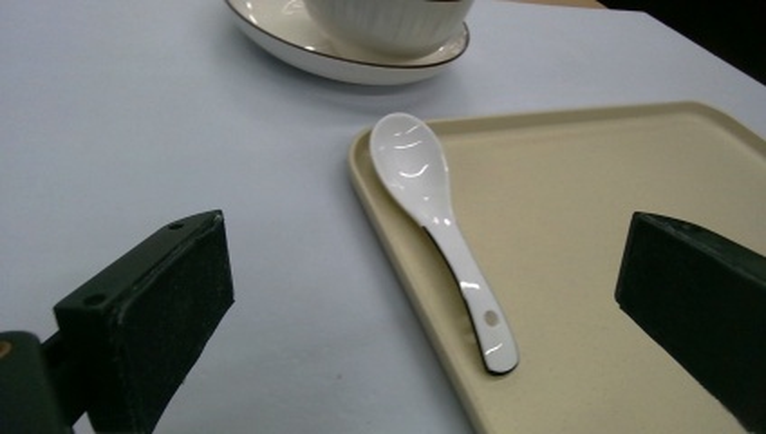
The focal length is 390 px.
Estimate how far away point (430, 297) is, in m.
0.171
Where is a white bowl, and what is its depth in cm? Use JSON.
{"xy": [389, 18], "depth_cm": 21.7}
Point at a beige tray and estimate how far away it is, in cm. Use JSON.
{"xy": [586, 198], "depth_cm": 24.4}
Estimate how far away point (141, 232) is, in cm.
16.4
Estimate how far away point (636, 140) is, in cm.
30.7
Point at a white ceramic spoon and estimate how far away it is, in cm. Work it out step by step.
Location: (443, 217)
Edge pixels: (387, 115), (513, 368)
Size in pixels = √((513 − 387)² + (368 − 115)²) = 283 px
Actual size ≈ 13.6 cm
Depth = focal length × actual size / size in pixels = 390 × 13.6 / 283 = 18.7 cm
